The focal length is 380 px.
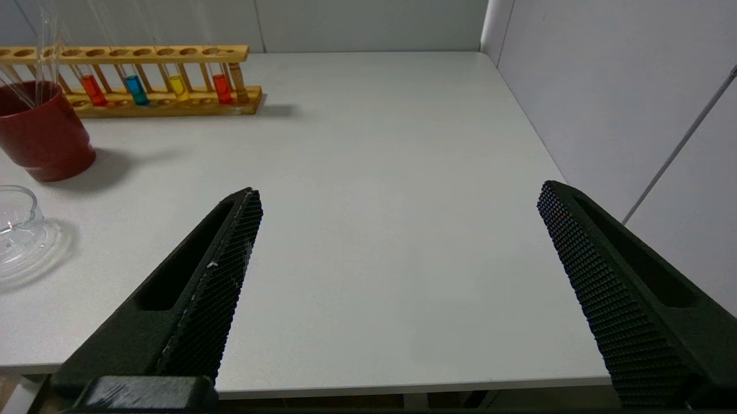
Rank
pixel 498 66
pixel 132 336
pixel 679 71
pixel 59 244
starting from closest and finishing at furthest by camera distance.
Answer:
1. pixel 132 336
2. pixel 679 71
3. pixel 59 244
4. pixel 498 66

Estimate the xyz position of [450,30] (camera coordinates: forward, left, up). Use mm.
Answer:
(674, -143, 327)

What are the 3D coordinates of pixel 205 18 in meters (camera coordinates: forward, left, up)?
(0.644, 0.286, 0.335)

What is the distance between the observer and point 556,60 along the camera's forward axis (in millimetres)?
452

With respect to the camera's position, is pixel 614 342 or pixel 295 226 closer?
pixel 614 342

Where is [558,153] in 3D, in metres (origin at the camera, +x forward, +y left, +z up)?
(0.456, -0.228, 0.072)

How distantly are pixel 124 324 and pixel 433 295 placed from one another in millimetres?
276

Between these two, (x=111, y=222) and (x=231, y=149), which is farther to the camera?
(x=231, y=149)

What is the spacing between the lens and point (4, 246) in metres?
0.36

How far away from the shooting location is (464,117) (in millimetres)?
536

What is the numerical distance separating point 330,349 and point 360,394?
0.130 feet

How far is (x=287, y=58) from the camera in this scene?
0.68 metres

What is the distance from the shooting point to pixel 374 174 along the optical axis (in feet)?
1.45

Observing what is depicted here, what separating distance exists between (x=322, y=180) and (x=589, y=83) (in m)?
0.30

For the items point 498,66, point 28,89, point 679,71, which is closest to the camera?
point 679,71

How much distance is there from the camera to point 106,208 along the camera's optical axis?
403 mm

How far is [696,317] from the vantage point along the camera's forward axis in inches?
2.93

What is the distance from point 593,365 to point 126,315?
12.28 inches

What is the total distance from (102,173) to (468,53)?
61.6cm

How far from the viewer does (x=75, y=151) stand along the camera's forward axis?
0.43 meters

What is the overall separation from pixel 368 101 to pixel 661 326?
1.743 feet

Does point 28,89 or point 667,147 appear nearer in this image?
point 667,147

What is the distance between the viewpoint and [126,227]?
0.38 metres
